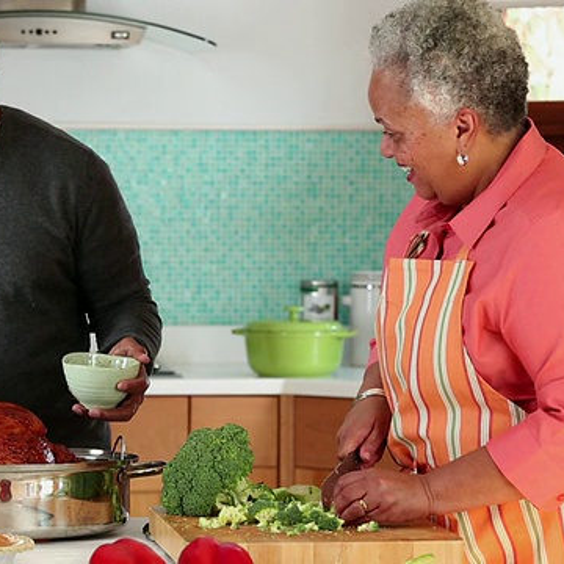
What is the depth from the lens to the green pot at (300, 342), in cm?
415.2
